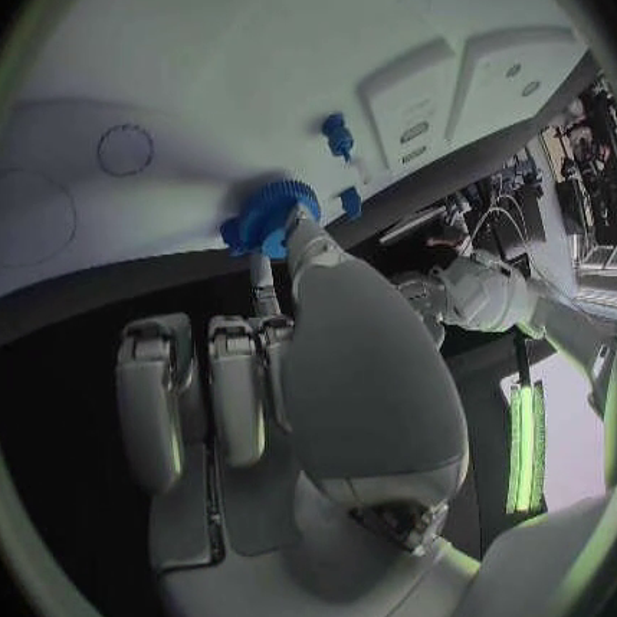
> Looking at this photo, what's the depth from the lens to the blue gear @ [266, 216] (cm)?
approximately 12.1 centimetres
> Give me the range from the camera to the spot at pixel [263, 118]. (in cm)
approximately 7.1 centimetres
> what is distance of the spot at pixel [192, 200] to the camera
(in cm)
approximately 9.8 centimetres
